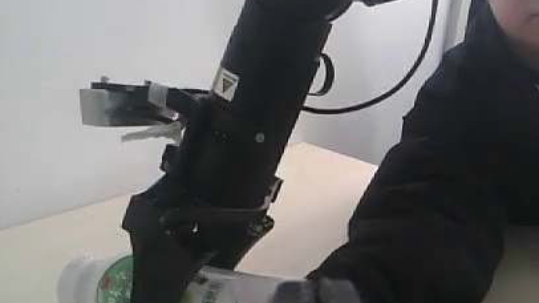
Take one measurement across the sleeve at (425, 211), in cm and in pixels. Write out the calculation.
Real span ≈ 15.3 cm
Endpoints: (373, 180), (500, 257)
Span in the image = √((500 - 373)² + (257 - 180)²) = 149 px
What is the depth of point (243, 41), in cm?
38.6
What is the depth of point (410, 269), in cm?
54.7
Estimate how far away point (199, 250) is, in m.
0.37
